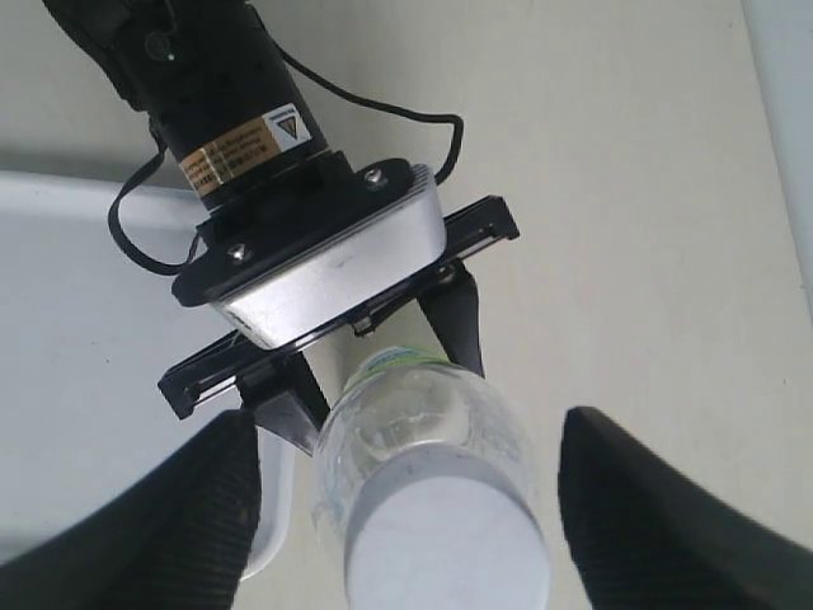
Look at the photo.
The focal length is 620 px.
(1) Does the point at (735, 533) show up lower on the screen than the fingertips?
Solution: yes
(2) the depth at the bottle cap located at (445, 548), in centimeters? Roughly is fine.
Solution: 12 cm
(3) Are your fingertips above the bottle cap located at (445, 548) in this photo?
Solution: yes
